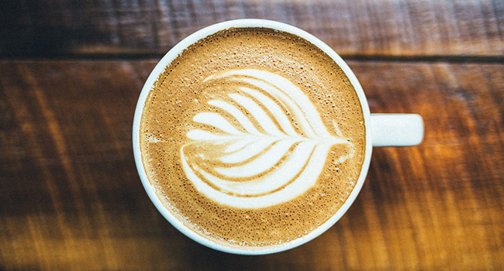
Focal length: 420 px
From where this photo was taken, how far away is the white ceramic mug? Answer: 17.8cm
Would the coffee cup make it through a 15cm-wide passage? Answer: yes
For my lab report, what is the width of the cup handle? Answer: 1.3cm
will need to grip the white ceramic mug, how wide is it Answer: 9.5cm
